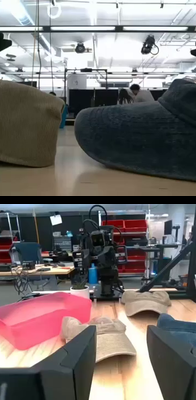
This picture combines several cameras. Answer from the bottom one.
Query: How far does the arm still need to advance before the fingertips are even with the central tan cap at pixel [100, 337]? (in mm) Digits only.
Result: 245
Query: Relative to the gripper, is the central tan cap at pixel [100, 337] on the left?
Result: Yep.
